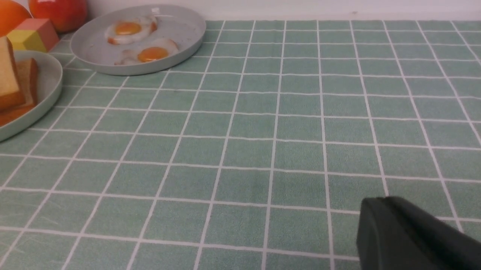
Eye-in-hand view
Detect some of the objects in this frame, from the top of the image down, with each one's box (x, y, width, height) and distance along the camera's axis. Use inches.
- gray plate: [70, 4, 136, 72]; 20.4 in
- fried egg: [104, 15, 53, 30]; 19.8 in
- red and yellow block: [7, 18, 52, 34]; 18.8 in
- toast slice: [0, 36, 26, 75]; 13.4 in
- fried egg: [115, 38, 64, 27]; 18.4 in
- gray plate: [0, 51, 63, 90]; 16.7 in
- toast slice: [0, 58, 38, 68]; 16.7 in

